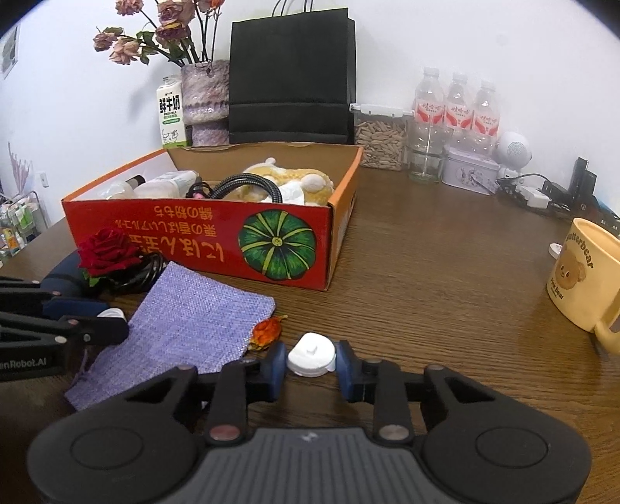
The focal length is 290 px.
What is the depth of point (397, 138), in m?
0.47
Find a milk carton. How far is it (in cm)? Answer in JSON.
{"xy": [173, 130], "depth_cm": 59.2}
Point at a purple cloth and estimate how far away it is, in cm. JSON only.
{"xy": [192, 319], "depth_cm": 19.2}
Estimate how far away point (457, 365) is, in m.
0.17
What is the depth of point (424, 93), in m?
0.45
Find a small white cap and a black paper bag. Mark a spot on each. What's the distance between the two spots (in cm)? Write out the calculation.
Small white cap: at (313, 356), depth ≈ 15.1 cm
Black paper bag: at (291, 65), depth ≈ 43.6 cm
Gap in the image plane ≈ 44.9 cm
Depth gap = 43.6 - 15.1 = 28.5 cm
Distance = sqrt(gap in the image plane^2 + depth gap^2) = sqrt(44.9^2 + 28.5^2) = 53.2 cm
